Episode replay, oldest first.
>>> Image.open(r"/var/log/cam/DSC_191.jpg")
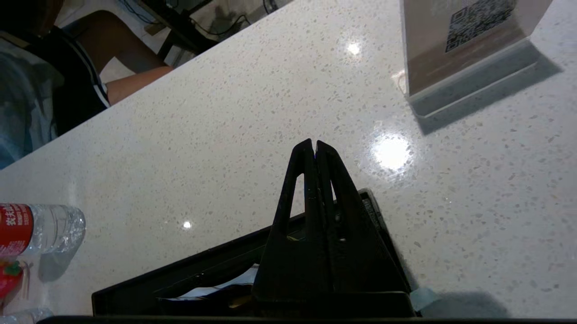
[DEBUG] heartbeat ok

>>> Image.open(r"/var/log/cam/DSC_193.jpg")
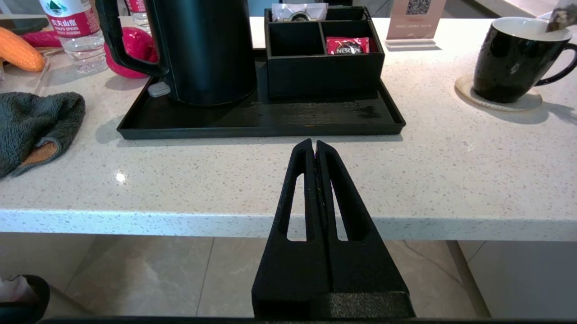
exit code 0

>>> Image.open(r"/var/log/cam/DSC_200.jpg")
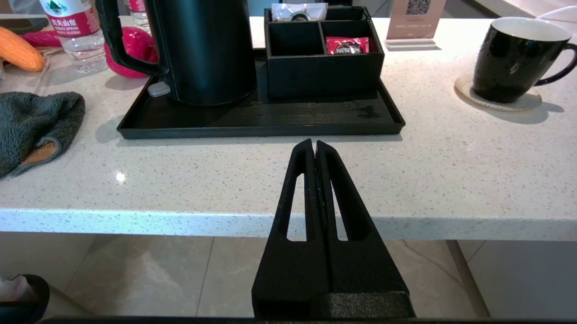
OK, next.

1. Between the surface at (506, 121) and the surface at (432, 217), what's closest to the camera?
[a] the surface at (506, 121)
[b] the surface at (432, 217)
[b]
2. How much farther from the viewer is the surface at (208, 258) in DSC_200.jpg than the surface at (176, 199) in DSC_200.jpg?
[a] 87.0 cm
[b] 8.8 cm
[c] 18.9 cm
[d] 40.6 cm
[a]
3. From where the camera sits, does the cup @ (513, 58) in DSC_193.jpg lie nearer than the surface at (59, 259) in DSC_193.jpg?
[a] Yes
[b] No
[a]
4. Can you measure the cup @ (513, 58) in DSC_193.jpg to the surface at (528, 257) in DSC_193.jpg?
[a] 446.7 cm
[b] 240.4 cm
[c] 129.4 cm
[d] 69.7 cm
[d]
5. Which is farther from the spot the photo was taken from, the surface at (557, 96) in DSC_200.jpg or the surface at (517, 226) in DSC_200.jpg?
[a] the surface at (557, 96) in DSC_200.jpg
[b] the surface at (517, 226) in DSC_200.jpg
[a]
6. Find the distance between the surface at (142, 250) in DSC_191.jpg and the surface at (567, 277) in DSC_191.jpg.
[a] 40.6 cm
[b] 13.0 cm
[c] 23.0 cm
[a]
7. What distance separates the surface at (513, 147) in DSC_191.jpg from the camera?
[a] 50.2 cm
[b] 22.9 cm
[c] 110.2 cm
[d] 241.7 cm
[b]
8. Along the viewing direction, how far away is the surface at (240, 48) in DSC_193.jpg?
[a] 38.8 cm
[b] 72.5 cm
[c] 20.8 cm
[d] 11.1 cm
[a]
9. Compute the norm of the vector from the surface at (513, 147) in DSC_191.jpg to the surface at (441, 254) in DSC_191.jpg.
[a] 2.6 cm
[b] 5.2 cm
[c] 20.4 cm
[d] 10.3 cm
[d]
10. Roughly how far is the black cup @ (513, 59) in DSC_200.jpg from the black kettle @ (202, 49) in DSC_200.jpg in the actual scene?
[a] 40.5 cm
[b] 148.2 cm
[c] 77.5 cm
[a]
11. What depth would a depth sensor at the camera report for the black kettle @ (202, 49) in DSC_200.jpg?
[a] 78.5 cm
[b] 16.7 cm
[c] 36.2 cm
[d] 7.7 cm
[c]
